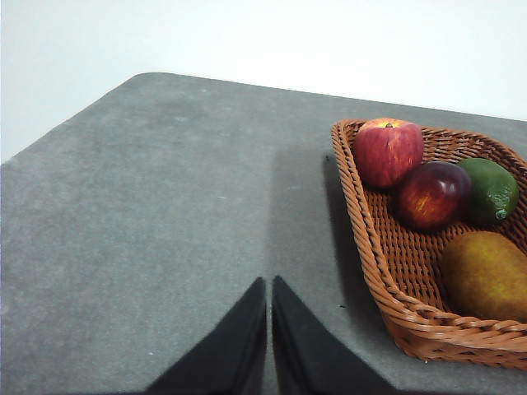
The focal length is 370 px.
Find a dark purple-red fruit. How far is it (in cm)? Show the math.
Location: (432, 195)
Opposite edges: (427, 230), (437, 161)
Size in pixels = √((437 - 427)² + (230 - 161)²) = 70 px
True size ≈ 6.2 cm
Depth = focal length · true size / size in pixels = 370 · 6.2 / 70 = 32.8 cm
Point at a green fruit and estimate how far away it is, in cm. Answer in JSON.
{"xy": [492, 189], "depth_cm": 33.5}
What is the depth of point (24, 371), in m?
0.20
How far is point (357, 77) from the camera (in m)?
0.69
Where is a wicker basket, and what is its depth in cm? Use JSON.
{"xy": [386, 281], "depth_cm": 21.0}
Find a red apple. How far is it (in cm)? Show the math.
Location: (388, 150)
Opposite edges: (388, 118), (388, 188)
Size in pixels = 188 - 118 = 70 px
True size ≈ 7.1 cm
Depth = focal length · true size / size in pixels = 370 · 7.1 / 70 = 37.5 cm
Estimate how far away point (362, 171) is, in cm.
38.5
